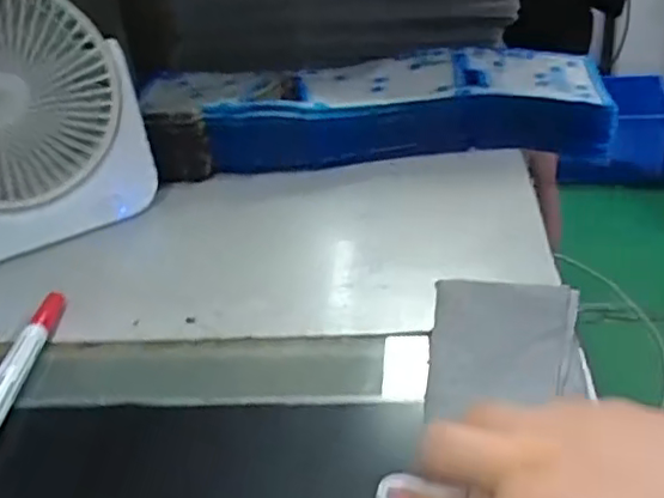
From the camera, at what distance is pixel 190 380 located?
1.358 ft

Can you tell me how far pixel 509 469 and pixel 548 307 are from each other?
171 mm

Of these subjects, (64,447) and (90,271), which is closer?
(64,447)

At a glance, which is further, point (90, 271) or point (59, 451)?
point (90, 271)

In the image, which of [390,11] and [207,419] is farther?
[390,11]

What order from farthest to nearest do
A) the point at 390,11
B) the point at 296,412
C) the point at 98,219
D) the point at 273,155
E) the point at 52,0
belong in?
the point at 390,11 → the point at 273,155 → the point at 98,219 → the point at 52,0 → the point at 296,412

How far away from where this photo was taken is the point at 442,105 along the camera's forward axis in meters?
0.647

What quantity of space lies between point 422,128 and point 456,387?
1.128 feet

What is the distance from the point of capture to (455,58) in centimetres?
70.5

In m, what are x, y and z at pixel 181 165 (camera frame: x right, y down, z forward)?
(-0.135, -0.075, 0.638)

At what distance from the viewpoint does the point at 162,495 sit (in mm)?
391

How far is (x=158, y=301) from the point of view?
50.1cm

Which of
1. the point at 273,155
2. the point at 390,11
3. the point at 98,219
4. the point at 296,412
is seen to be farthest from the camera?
the point at 390,11

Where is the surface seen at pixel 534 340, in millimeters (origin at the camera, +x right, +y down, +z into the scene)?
(113, 51, 396)

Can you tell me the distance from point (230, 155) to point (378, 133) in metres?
0.138

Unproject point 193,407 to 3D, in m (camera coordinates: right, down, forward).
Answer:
(-0.077, 0.088, 0.396)

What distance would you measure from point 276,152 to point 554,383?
0.366 m

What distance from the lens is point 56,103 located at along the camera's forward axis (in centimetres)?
54.3

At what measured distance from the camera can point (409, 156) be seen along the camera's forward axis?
0.666m

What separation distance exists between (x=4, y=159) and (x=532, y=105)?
448mm

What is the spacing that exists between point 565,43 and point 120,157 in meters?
1.059

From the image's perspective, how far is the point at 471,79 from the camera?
2.195 ft

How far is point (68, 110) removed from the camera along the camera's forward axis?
54.9cm
